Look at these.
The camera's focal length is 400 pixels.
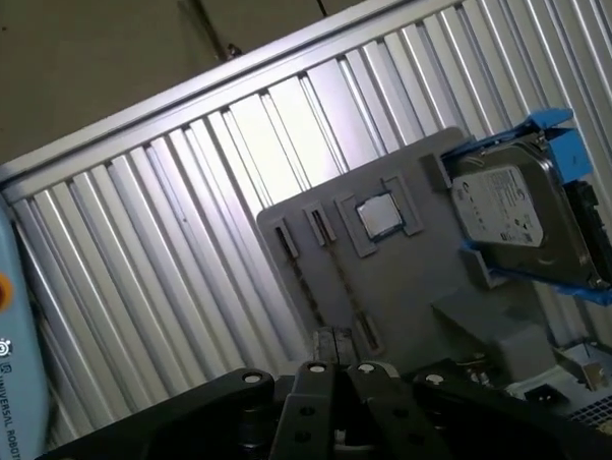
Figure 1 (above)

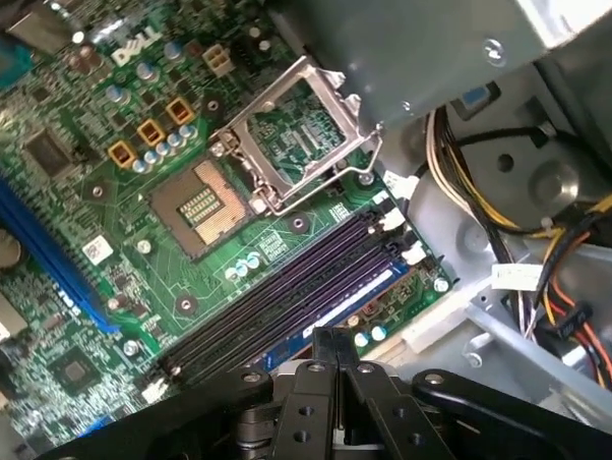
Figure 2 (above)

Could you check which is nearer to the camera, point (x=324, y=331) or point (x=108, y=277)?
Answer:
Point (x=324, y=331)
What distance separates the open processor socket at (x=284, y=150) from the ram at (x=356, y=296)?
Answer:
Approximately 83 mm
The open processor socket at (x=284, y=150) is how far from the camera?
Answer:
Approximately 209 mm
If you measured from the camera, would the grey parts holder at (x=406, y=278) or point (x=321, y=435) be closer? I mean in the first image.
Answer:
Point (x=321, y=435)
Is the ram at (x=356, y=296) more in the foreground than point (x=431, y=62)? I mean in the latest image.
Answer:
No
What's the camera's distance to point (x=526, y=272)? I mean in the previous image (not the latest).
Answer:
Approximately 297 mm
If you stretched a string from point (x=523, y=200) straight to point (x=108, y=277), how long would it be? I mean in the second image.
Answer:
Approximately 234 mm
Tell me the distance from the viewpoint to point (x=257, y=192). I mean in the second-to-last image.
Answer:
Approximately 375 mm
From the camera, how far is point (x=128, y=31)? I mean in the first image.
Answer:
Approximately 1086 mm
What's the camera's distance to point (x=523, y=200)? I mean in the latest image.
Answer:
Approximately 228 mm
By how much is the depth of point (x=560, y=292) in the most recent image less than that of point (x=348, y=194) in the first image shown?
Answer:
161 mm
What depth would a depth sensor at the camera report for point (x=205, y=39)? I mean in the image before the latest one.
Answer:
Approximately 1087 mm
